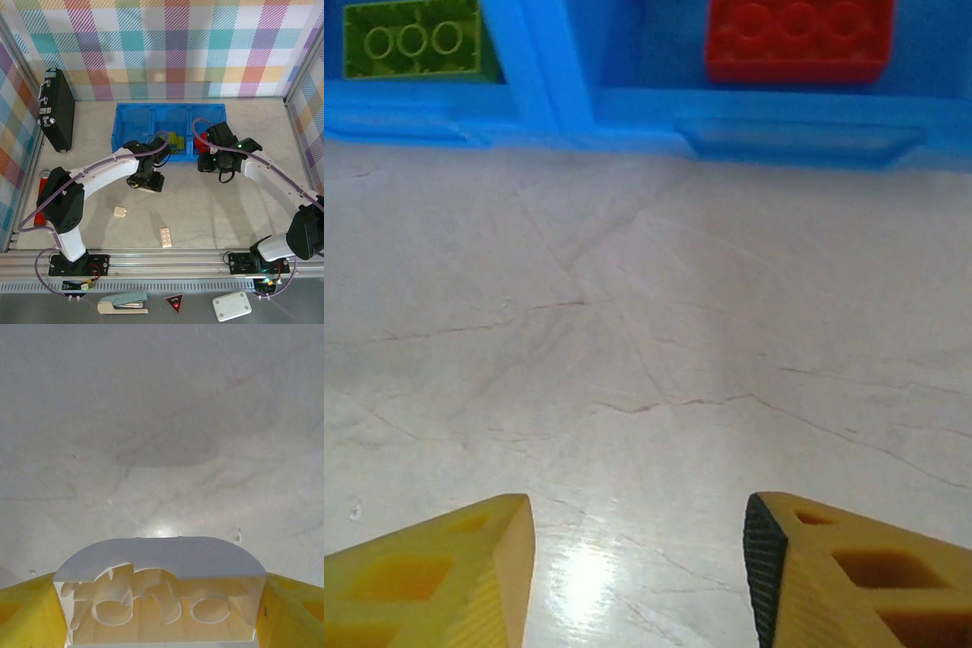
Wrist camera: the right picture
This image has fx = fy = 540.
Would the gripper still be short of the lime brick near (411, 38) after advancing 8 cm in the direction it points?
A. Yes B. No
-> A
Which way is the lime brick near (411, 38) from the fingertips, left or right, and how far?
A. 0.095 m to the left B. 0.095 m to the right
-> A
